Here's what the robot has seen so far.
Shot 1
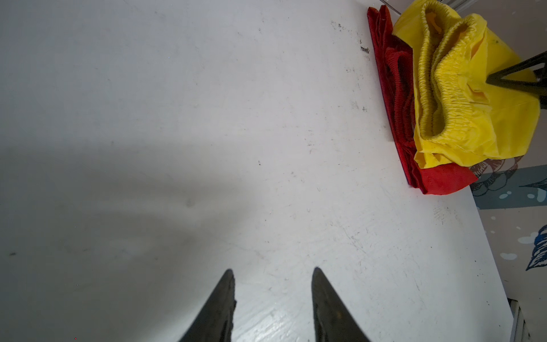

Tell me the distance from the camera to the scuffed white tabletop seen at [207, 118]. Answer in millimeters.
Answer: Close to 143 mm.
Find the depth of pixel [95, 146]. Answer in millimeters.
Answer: It's about 105 mm away.
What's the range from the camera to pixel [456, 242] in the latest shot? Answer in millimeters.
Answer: 352 mm from the camera.
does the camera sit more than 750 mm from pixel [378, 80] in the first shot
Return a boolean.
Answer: False
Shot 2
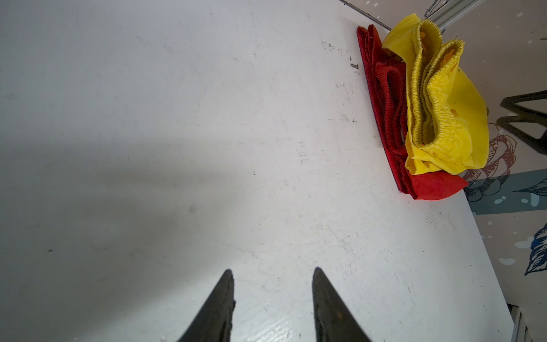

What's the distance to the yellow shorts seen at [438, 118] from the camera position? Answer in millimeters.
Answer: Roughly 266 mm.
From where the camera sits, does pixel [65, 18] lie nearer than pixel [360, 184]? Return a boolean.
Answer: True
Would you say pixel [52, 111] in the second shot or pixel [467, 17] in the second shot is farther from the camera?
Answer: pixel [467, 17] in the second shot
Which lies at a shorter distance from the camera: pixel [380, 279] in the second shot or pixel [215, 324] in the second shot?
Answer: pixel [215, 324] in the second shot
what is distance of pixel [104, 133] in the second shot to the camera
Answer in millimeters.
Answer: Estimated at 127 mm.
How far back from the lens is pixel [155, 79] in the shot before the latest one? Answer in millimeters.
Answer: That's 129 mm.
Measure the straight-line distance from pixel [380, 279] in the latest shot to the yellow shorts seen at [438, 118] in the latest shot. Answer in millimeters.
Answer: Roughly 217 mm in a straight line.
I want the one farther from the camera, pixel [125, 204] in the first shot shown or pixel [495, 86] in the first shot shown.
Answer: The farther one is pixel [495, 86] in the first shot shown.
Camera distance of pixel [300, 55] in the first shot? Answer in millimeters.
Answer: It's roughly 221 mm from the lens.
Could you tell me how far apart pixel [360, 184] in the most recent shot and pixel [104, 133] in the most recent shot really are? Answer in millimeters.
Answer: They're about 272 mm apart.
